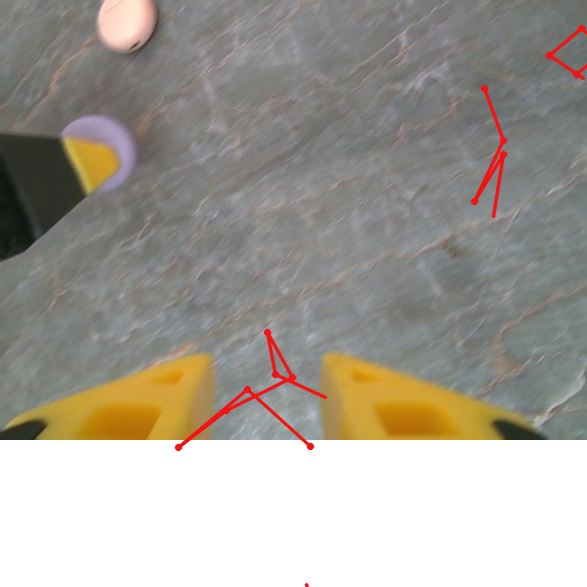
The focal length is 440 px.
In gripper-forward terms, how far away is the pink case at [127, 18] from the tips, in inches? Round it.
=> 11 in
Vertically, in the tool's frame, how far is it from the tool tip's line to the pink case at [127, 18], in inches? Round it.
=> up: 2 in
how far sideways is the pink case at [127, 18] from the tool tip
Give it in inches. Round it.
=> left: 4 in
